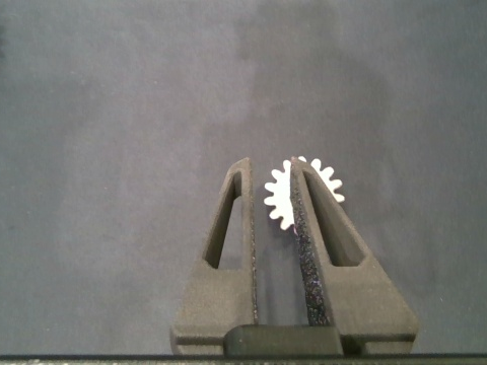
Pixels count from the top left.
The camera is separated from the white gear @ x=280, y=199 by 16.6 cm.
